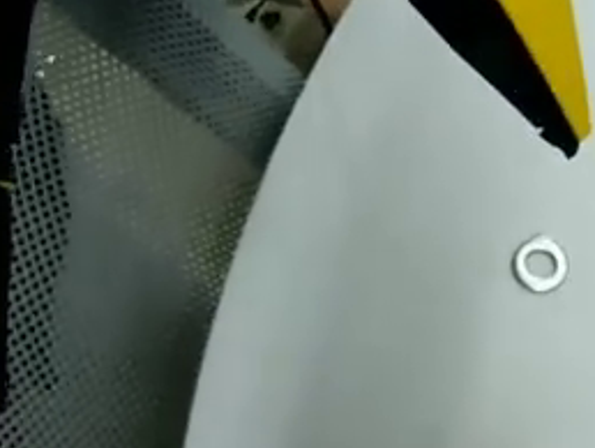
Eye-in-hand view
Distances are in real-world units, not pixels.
Between the spot at (434, 375) and the spot at (487, 229), the distance is 55 mm.
The range from the camera to the spot at (167, 271) is 201 mm.
In this image, the spot at (591, 144) is behind the spot at (584, 366) by roughly 36 mm.
The distance from the camera to the spot at (434, 375) is 147 mm.
The distance between the lens and the spot at (402, 266) is 168 mm.
In this image, the depth of the spot at (487, 229) is roughly 164 mm.
The direct distance between the spot at (393, 331) and the spot at (167, 271) works out to 99 mm.
